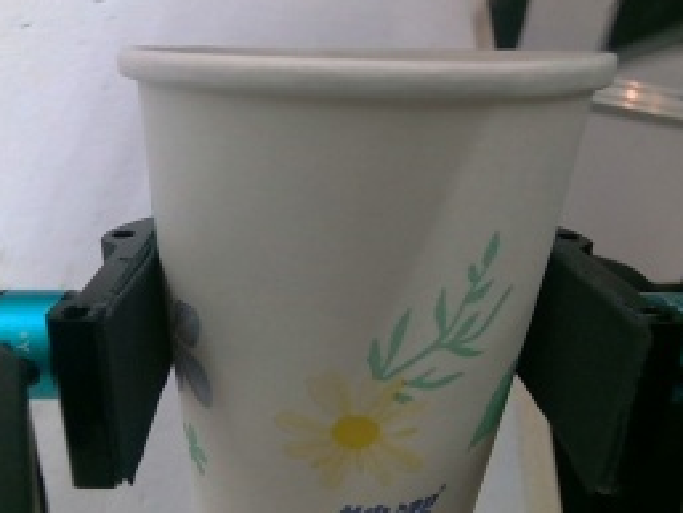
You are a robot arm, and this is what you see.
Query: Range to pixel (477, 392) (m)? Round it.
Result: Pixel (477, 392) appears at a camera distance of 0.08 meters.
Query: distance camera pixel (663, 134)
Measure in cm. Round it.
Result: From the viewpoint of this photo, pixel (663, 134) is 111 centimeters away.
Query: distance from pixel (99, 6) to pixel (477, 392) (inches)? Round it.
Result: The distance of pixel (99, 6) from pixel (477, 392) is about 9 inches.
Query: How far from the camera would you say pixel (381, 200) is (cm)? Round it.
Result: The depth of pixel (381, 200) is 6 centimeters.
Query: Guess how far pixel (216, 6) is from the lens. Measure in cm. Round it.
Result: Relative to the camera, pixel (216, 6) sits at a depth of 25 centimeters.
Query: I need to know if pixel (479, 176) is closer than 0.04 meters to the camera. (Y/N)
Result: N.
